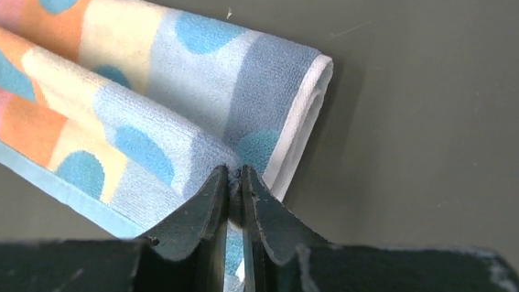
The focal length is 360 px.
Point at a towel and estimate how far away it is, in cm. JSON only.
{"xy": [121, 97], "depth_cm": 17.5}
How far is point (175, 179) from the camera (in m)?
0.167
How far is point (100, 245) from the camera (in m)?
0.034
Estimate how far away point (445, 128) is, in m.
0.166
